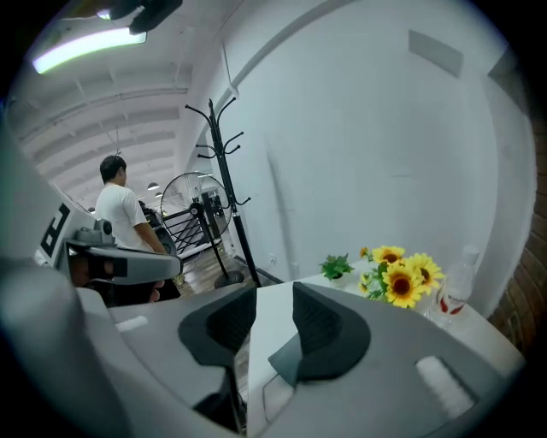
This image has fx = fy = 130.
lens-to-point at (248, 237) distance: 1.58 meters
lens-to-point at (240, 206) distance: 1.47 meters
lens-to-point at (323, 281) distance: 0.42 meters
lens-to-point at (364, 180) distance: 0.54 meters
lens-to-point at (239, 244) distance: 1.88 meters
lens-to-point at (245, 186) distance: 1.27 meters
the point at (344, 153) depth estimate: 0.57 meters
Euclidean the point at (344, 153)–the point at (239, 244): 1.72 meters
